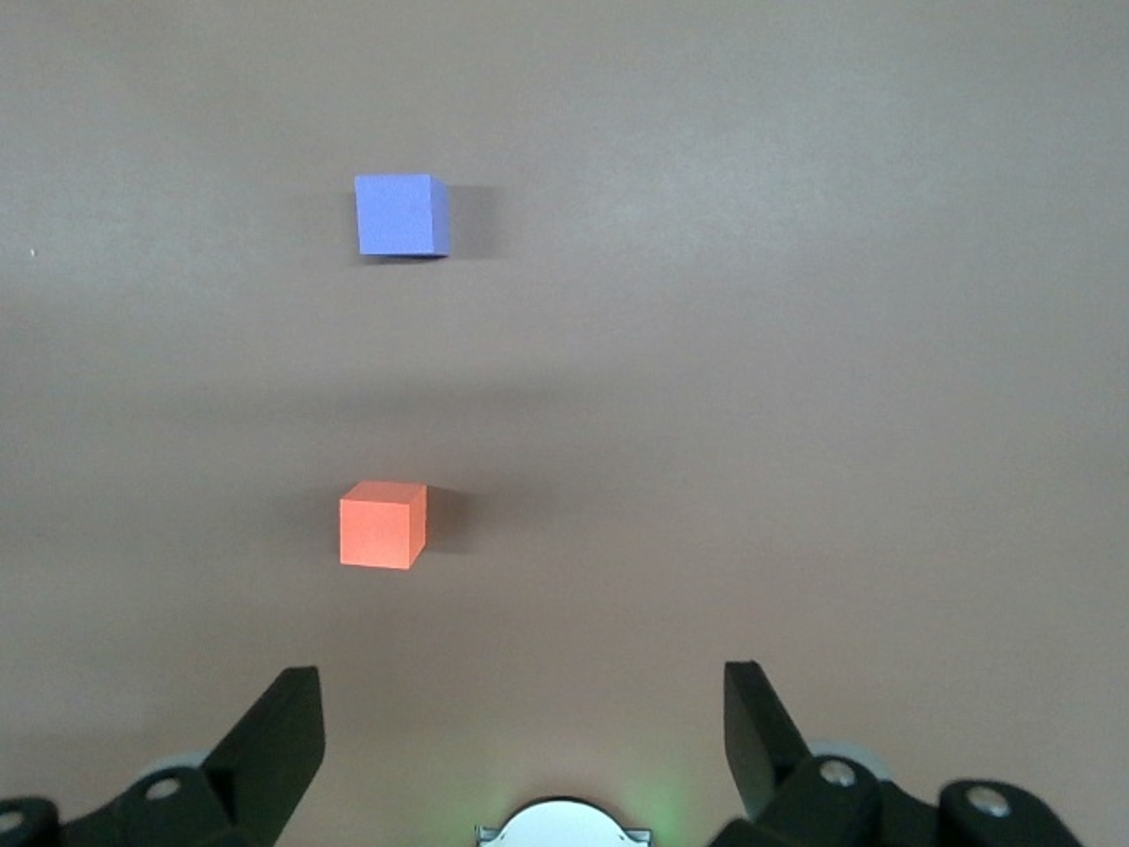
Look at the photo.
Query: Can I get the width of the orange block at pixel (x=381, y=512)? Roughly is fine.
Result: About 7 cm.
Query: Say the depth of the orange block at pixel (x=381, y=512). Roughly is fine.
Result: About 59 cm.
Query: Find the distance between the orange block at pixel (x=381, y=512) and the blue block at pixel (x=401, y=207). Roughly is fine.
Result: About 26 cm.
